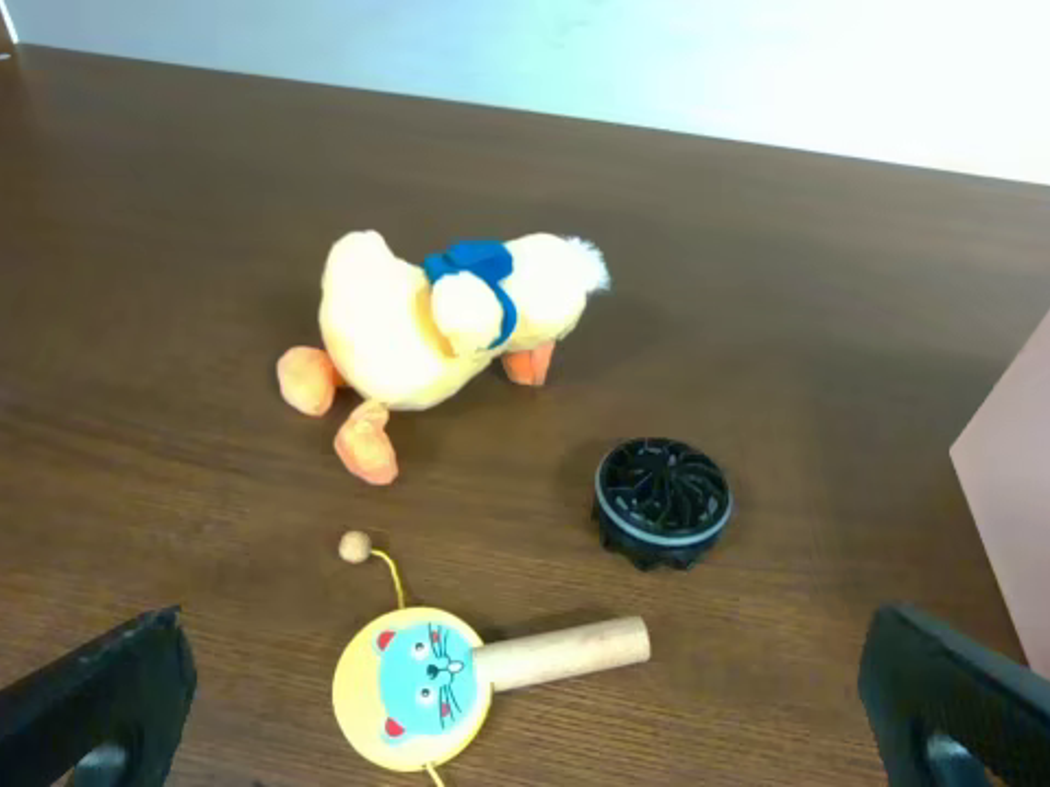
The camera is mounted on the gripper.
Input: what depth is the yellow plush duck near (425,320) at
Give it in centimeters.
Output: 28.0 cm
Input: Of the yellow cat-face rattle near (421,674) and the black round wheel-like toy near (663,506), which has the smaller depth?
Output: The yellow cat-face rattle
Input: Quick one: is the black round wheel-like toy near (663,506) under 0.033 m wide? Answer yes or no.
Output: No
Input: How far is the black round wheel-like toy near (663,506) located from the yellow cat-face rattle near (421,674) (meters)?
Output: 0.106 m
